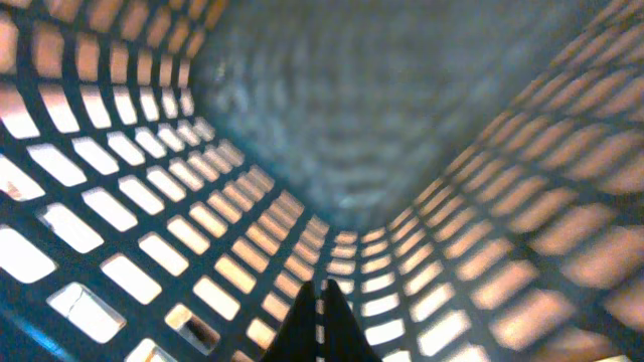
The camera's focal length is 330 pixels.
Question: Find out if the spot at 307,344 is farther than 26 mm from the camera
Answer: yes

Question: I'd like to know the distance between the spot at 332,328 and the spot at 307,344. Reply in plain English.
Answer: ~7 mm

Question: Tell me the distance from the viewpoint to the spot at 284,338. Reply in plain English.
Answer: 62 mm from the camera.

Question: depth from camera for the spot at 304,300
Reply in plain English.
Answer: Depth: 79 mm.

